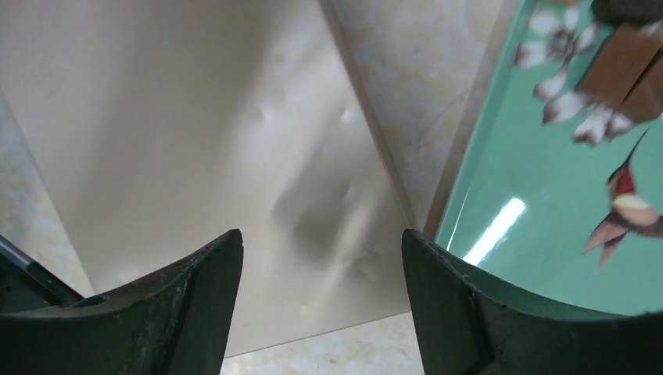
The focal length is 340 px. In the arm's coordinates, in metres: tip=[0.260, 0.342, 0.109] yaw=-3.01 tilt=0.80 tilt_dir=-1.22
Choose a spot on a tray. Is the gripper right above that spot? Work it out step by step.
Tray: pixel (551, 144)
Where the gripper would land: (333, 226)
Offset right in the image ~ 0.120 m
Offset up in the image ~ 0.044 m
Image right, in the arm's axes = (cos(yaw), sin(yaw)) = (cos(-3.01), sin(-3.01)) = (-0.991, -0.131)
Image up, in the arm's axes = (-sin(yaw), cos(yaw)) = (0.131, -0.991)
Move = offset right * image right + offset up * image up = 0.120 * (-0.991, -0.131) + 0.044 * (0.131, -0.991) = (-0.113, -0.059) m
Goal = tip + move = (0.260, 0.342) + (-0.113, -0.059) = (0.147, 0.283) m
Length of the move = sqrt((-0.113)**2 + (-0.059)**2) = 0.127 m
Lined up (within 0.02 m)? 0.127 >= 0.02, so no
